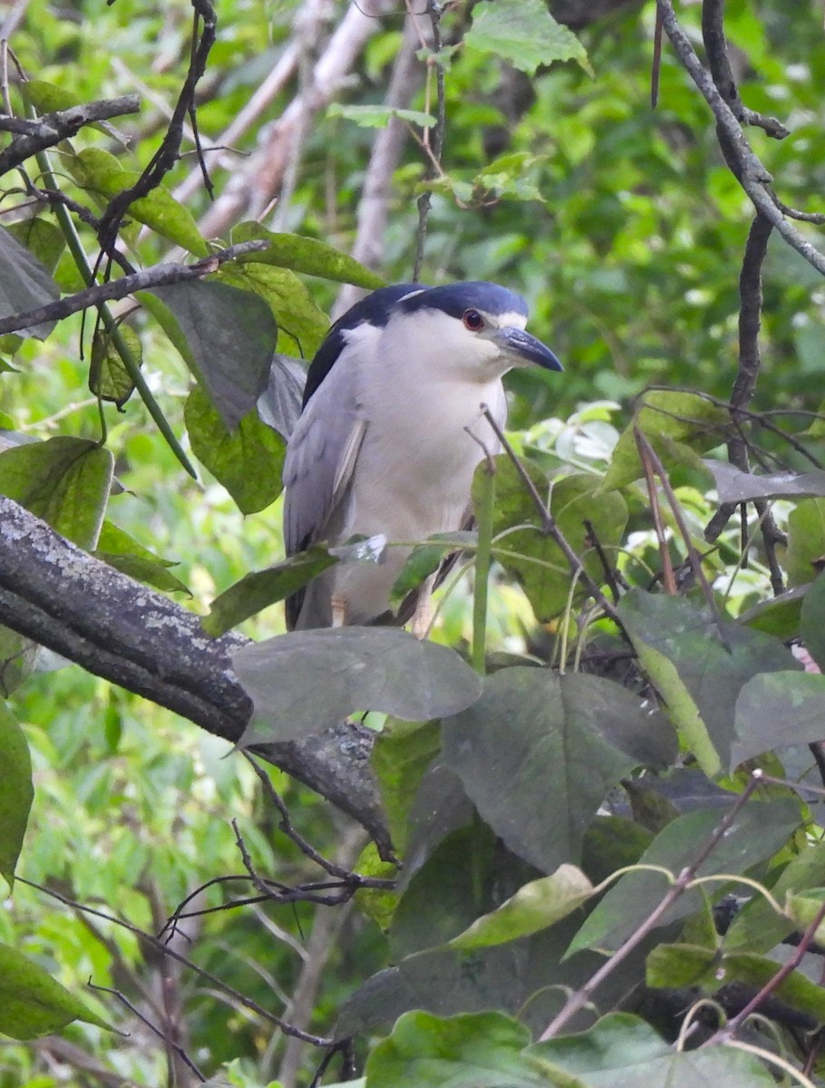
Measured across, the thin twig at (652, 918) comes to 0.01 metres.
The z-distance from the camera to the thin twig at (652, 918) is 1.53 metres.
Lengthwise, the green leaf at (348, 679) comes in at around 0.18 metres.
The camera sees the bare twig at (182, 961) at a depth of 2.04 metres.
